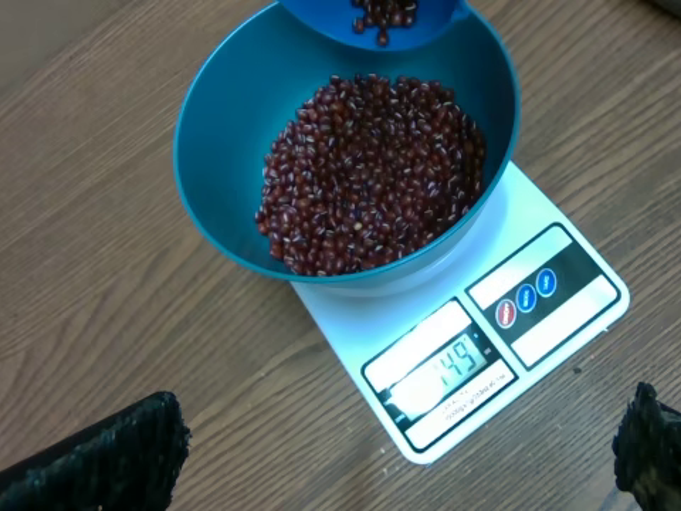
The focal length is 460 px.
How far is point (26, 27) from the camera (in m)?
0.44
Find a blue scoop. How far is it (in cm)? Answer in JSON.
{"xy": [331, 26], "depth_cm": 25.7}
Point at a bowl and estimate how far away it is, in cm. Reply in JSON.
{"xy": [274, 61], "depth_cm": 26.3}
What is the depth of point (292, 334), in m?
0.29
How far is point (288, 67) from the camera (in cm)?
27.0
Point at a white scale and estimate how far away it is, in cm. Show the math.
Pixel: (447, 341)
Opposite edges: (354, 379), (577, 230)
Size in the image = sqrt((577 - 354)^2 + (379 - 230)^2) = 268 px
Physical size ≈ 15.1 cm
Distance = focal length * physical size / size in the image = 460 * 15.1 / 268 = 25.9 cm
